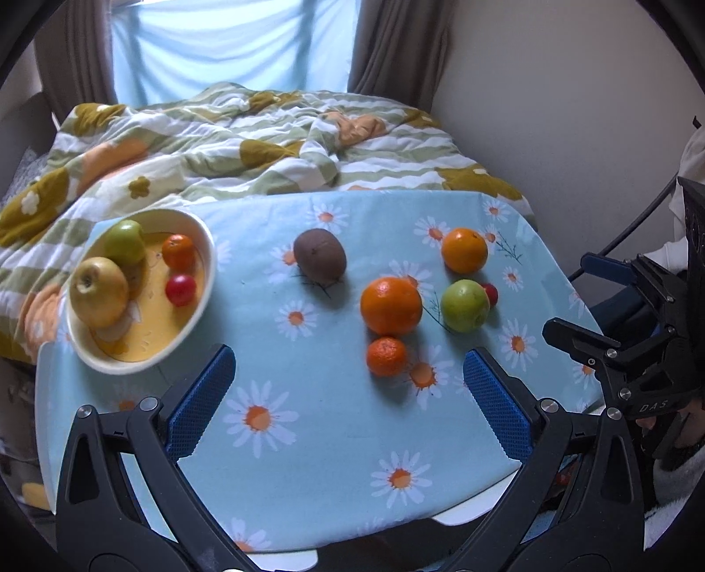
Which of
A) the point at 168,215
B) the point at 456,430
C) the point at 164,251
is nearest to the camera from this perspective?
the point at 456,430

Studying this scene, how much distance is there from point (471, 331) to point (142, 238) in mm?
369

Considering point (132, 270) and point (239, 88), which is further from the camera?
point (239, 88)

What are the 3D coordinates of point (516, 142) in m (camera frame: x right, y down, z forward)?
(0.606, -0.464, 0.782)

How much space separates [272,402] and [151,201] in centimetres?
63.4

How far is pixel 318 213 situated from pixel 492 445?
336mm

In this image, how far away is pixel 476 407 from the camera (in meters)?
0.223

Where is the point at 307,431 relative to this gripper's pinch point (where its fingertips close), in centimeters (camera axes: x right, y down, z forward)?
(-3.6, 10.0, 6.3)

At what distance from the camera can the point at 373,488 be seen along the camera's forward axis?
0.555 ft

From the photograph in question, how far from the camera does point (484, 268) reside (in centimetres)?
33.3

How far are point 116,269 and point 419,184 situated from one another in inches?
25.44

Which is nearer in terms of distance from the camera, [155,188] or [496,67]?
[155,188]

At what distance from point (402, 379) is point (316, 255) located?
0.472 ft

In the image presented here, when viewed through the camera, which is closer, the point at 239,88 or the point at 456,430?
the point at 456,430

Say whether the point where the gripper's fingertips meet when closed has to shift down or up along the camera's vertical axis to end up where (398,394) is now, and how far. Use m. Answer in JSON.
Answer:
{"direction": "down", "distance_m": 0.079}

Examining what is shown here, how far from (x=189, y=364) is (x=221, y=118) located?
0.938 m

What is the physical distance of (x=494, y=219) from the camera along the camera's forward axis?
404 mm

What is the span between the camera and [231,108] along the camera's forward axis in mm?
837

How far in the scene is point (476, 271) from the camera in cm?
30.2

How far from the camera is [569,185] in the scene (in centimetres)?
61.3

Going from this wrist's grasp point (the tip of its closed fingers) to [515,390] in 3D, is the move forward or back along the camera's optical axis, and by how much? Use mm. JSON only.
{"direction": "back", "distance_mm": 58}

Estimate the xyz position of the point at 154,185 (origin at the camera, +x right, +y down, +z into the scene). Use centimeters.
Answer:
(-51.2, -21.9, 54.8)

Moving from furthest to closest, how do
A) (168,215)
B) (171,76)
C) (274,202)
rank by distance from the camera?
(171,76)
(274,202)
(168,215)

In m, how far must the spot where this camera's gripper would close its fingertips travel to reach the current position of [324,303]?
0.140

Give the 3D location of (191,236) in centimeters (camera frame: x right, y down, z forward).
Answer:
(-17.9, -3.6, 26.6)

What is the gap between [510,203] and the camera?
575 mm

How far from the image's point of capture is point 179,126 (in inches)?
26.43
